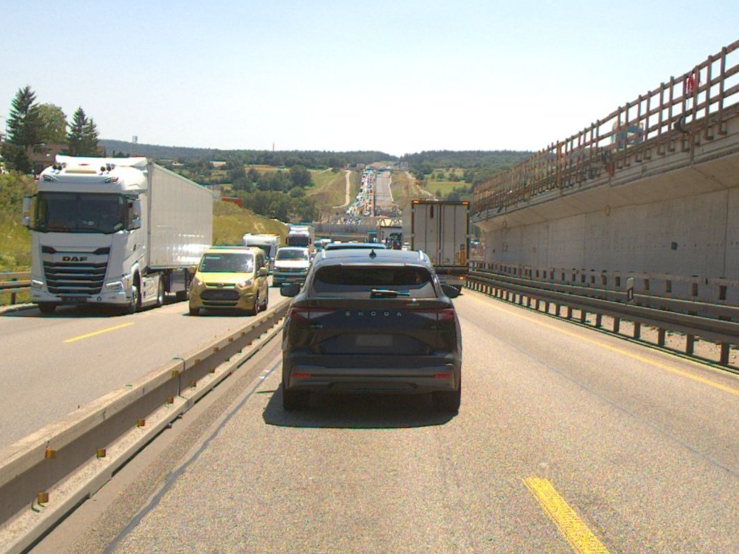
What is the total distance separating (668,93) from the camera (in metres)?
31.3

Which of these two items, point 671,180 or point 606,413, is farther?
point 671,180

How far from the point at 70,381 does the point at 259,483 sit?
22.5 feet

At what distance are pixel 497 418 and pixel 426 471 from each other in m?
2.94

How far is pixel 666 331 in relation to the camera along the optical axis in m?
22.6

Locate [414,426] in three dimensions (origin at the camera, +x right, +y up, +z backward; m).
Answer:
(0.41, -1.30, -10.52)

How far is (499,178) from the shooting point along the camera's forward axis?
7187 cm

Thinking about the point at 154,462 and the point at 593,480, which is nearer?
the point at 593,480

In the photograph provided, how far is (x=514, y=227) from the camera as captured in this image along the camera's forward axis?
242 ft

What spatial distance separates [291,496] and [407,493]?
75 cm

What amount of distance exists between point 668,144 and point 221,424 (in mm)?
23324

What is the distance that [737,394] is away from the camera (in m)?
13.6

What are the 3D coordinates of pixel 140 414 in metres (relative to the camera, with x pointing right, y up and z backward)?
(-1.86, -1.07, -9.44)

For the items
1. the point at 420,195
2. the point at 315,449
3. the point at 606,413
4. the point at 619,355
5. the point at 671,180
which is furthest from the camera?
the point at 420,195

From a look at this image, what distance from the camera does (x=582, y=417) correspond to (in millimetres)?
11396

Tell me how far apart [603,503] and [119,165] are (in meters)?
26.2

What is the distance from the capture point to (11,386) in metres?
13.5

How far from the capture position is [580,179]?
44.1 metres

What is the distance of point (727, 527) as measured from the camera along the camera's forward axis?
6681mm

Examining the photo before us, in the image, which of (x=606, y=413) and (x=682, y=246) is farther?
(x=682, y=246)

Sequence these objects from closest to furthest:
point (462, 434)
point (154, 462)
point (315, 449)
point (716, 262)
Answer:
1. point (154, 462)
2. point (315, 449)
3. point (462, 434)
4. point (716, 262)

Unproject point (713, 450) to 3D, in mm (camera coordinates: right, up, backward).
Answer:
(2817, -1355, -9367)

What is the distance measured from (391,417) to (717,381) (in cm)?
592
